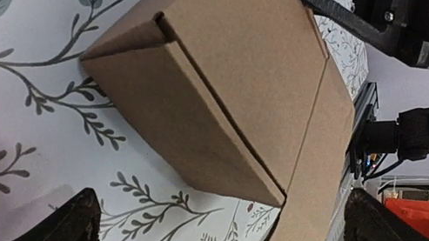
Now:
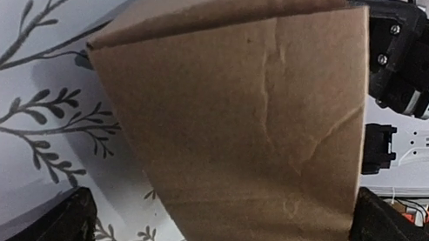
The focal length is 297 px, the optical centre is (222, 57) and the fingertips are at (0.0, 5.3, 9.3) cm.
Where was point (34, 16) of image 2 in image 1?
[81, 25]
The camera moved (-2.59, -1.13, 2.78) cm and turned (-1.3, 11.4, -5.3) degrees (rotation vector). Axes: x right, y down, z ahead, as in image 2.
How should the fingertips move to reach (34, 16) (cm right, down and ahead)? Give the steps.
Same point in image 1: (81, 25)
Lens distortion: too large to triangulate
Depth by eye ≈ 8.0 cm
Right of the camera ≈ -5.9 cm
Down from the camera ≈ -1.3 cm
From the fingertips = (right, down, depth) - fingertips = (-5.9, -1.3, 8.0) - (0.0, 5.3, 9.3) = (-5.9, -6.6, -1.3) cm
Between the fingers? no
